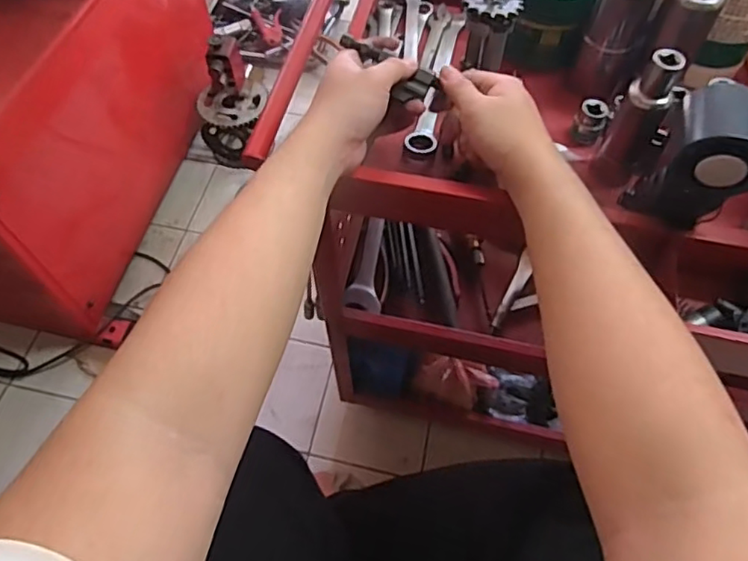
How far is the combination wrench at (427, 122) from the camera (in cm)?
65.7
